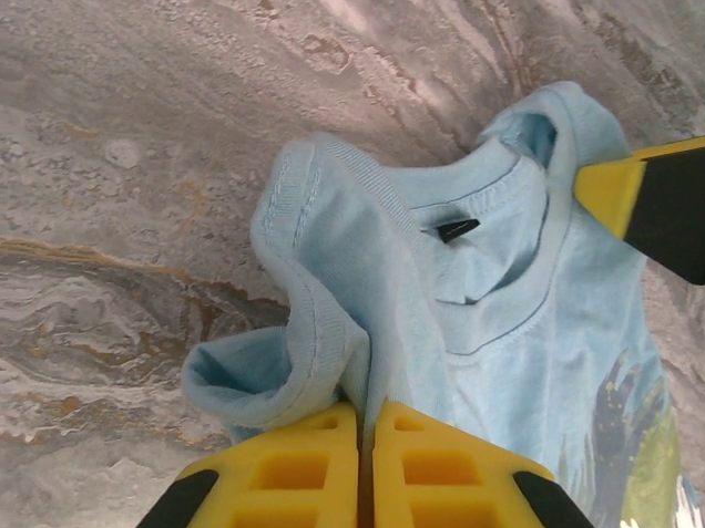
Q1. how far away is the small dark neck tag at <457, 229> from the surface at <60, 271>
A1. Approx. 14.1 cm

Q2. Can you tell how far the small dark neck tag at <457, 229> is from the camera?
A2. Approx. 17.7 cm

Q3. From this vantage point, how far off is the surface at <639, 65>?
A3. Approx. 29.4 cm

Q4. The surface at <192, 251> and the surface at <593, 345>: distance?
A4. Approx. 19.6 cm

